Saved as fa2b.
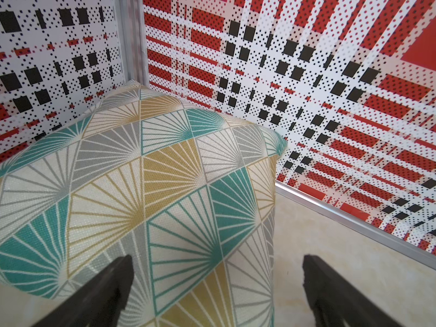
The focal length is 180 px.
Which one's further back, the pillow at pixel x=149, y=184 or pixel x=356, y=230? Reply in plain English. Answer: Comparing pixel x=356, y=230 and the pillow at pixel x=149, y=184, the more distant object is pixel x=356, y=230.
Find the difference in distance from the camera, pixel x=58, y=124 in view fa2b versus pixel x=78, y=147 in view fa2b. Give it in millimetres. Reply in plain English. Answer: Along the optical axis, pixel x=58, y=124 in view fa2b is offset behind pixel x=78, y=147 in view fa2b by 140 mm.
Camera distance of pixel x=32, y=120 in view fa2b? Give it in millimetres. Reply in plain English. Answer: The distance from the camera to pixel x=32, y=120 in view fa2b is 313 mm.
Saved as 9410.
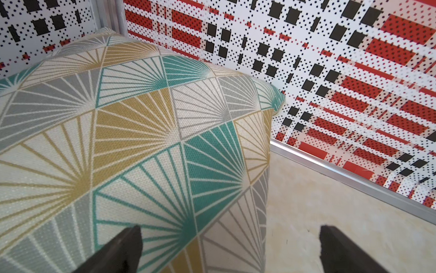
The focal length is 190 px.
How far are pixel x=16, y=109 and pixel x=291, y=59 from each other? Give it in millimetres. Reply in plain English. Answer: The distance separating pixel x=16, y=109 and pixel x=291, y=59 is roughly 387 mm.
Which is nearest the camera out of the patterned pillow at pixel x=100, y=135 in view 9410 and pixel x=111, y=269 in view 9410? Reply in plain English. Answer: Between the patterned pillow at pixel x=100, y=135 in view 9410 and pixel x=111, y=269 in view 9410, the one closer to the camera is pixel x=111, y=269 in view 9410.
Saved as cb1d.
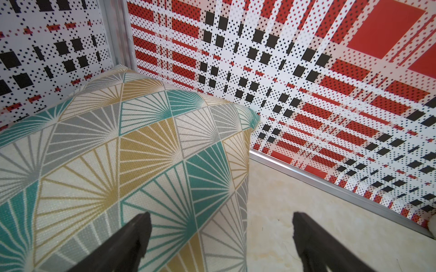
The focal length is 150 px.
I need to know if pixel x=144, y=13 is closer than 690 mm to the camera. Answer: yep
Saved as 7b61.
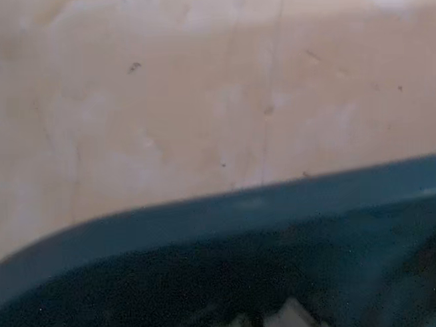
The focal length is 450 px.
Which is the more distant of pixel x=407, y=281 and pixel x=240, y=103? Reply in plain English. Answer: Of the pair pixel x=407, y=281 and pixel x=240, y=103, the one farther out is pixel x=240, y=103.
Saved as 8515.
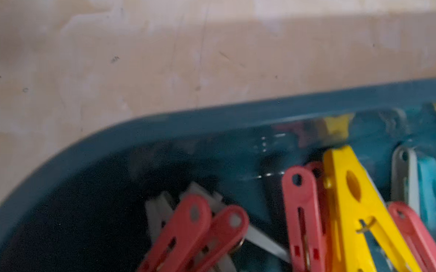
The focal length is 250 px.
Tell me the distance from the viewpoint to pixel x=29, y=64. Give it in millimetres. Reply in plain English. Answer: The distance from the camera to pixel x=29, y=64 is 125 mm.
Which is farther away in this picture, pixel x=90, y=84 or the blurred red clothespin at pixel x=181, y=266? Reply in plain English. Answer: Of the two, pixel x=90, y=84 and the blurred red clothespin at pixel x=181, y=266, the farther is pixel x=90, y=84.
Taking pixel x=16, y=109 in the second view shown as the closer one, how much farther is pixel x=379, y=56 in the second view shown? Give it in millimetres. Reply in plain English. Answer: Pixel x=379, y=56 in the second view shown is more remote from the camera than pixel x=16, y=109 in the second view shown by 124 mm.
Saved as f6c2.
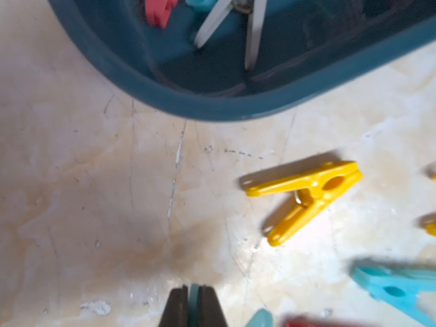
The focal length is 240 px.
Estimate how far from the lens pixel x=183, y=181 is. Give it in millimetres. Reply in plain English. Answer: Looking through the camera, pixel x=183, y=181 is about 130 mm away.
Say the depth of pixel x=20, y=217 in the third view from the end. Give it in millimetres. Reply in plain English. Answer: Relative to the camera, pixel x=20, y=217 in the third view from the end sits at a depth of 149 mm.
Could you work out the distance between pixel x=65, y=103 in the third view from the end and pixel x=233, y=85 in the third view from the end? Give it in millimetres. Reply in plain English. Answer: Taking depth into account, pixel x=65, y=103 in the third view from the end and pixel x=233, y=85 in the third view from the end are 48 mm apart.
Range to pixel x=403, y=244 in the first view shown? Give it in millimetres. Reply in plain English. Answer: The depth at pixel x=403, y=244 in the first view shown is 450 mm.
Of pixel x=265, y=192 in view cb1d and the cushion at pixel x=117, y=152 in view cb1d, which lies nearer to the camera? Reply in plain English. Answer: Checking pixel x=265, y=192 in view cb1d against the cushion at pixel x=117, y=152 in view cb1d, the one with less depth is the cushion at pixel x=117, y=152 in view cb1d.
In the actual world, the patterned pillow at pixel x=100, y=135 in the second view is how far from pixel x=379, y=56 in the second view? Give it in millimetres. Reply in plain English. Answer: The direct distance between the patterned pillow at pixel x=100, y=135 in the second view and pixel x=379, y=56 in the second view works out to 411 mm.
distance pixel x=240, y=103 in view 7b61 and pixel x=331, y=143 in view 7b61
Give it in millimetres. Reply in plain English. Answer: The real-world distance between pixel x=240, y=103 in view 7b61 and pixel x=331, y=143 in view 7b61 is approximately 29 mm.
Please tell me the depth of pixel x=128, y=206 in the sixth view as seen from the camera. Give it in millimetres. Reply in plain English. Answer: Relative to the camera, pixel x=128, y=206 in the sixth view sits at a depth of 127 mm.
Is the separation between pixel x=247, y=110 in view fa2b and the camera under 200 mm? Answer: nope
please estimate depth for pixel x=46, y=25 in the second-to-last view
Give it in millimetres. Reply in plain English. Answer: The camera is separated from pixel x=46, y=25 in the second-to-last view by 127 mm.
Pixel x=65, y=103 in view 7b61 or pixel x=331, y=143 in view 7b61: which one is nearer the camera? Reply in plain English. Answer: Of pixel x=65, y=103 in view 7b61 and pixel x=331, y=143 in view 7b61, nearest the camera position is pixel x=331, y=143 in view 7b61.
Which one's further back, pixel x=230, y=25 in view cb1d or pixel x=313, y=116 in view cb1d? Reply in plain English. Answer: Of pixel x=230, y=25 in view cb1d and pixel x=313, y=116 in view cb1d, the one sitting further away is pixel x=313, y=116 in view cb1d.
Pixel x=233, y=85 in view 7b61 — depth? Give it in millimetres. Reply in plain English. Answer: In camera coordinates, pixel x=233, y=85 in view 7b61 has a depth of 139 mm.
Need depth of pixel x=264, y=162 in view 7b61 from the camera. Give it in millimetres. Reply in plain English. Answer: Pixel x=264, y=162 in view 7b61 has a depth from the camera of 133 mm.
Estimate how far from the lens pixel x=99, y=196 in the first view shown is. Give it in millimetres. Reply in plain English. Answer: The photo places pixel x=99, y=196 in the first view shown at a depth of 182 mm.
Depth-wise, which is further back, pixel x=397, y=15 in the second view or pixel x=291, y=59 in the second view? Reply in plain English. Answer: Comparing how far pixel x=397, y=15 in the second view and pixel x=291, y=59 in the second view are from the camera, the farther is pixel x=291, y=59 in the second view.
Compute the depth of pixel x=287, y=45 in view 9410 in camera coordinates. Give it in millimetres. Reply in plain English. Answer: The estimated depth of pixel x=287, y=45 in view 9410 from the camera is 345 mm.
